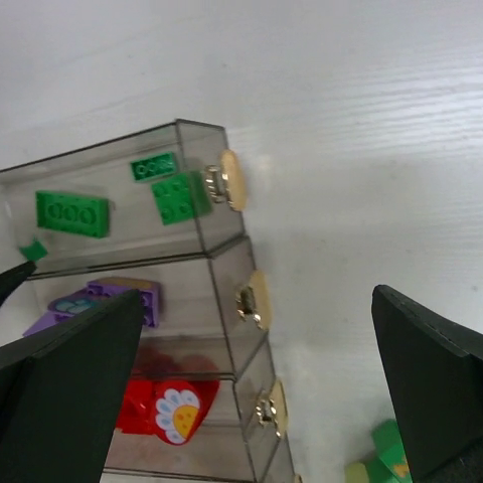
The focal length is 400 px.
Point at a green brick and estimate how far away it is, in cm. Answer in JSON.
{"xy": [61, 211], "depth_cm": 32.4}
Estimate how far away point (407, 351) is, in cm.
11.1
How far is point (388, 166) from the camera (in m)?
0.256
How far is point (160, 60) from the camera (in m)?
0.285
